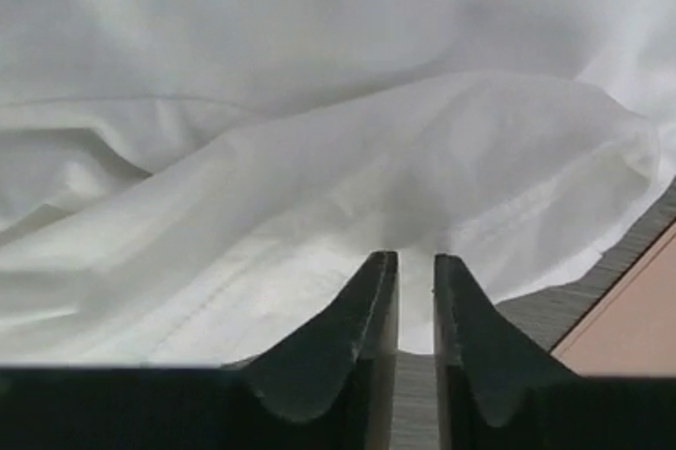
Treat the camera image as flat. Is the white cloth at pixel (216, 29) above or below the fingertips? above
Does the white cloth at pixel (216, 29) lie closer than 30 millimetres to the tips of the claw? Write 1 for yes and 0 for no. 0
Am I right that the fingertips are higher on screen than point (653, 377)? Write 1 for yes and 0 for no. 1
